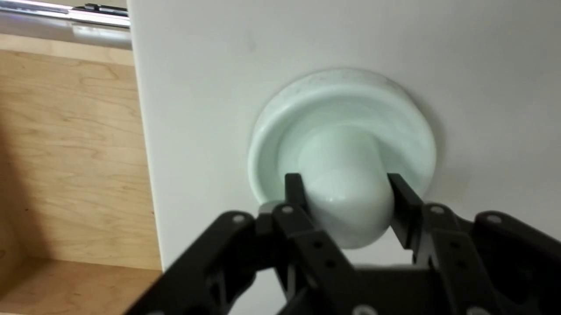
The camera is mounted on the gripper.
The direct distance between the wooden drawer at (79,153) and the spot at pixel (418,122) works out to 0.40m.
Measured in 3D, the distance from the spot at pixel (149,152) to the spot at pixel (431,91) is 0.16m.
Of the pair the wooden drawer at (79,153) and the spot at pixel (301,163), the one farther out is the wooden drawer at (79,153).
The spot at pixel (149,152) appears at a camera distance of 0.19m.
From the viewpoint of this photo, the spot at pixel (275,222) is 0.12m away.
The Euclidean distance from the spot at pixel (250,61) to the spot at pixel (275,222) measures 0.08m.
